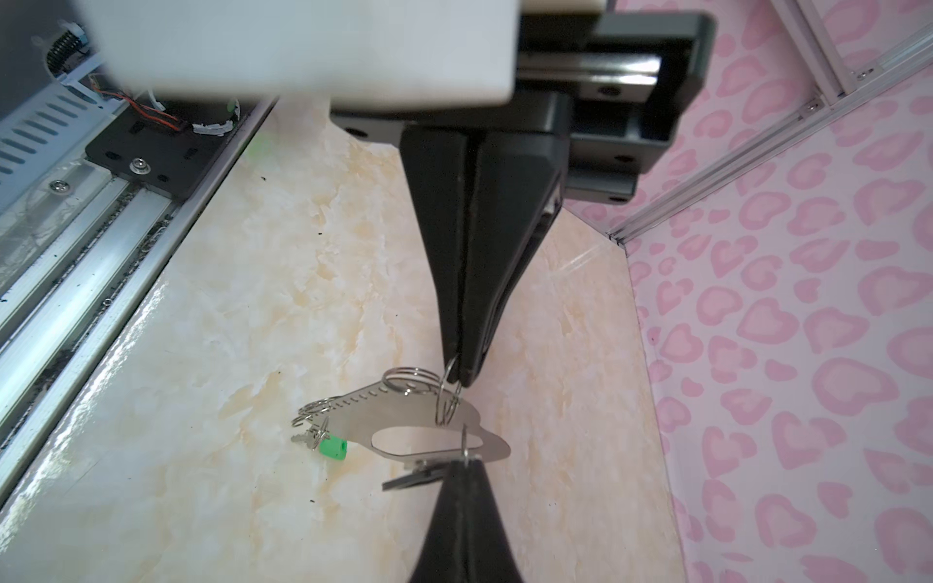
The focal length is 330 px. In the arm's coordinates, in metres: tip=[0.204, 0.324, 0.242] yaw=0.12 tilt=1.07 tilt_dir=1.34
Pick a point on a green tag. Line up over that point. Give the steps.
Green tag: pixel (335, 452)
Going straight down, the gripper lands at: (306, 483)
Gap right in the image ~ 0.018 m
Gap up in the image ~ 0.021 m
Image right, in the arm's axes = (cos(yaw), sin(yaw)) = (cos(0.12), sin(0.12)) = (0.993, 0.120)
Image up, in the arm's axes = (-sin(yaw), cos(yaw)) = (-0.120, 0.993)
Move = gap right * image right + gap up * image up = 0.018 * (0.993, 0.120) + 0.021 * (-0.120, 0.993) = (0.015, 0.023) m
New position = tip + move = (0.204, 0.324) + (0.015, 0.023) = (0.219, 0.347) m
Length of the move = sqrt(0.015**2 + 0.023**2) = 0.027 m
Lined up before the move (within 0.02 m)? 0.027 >= 0.02, so no
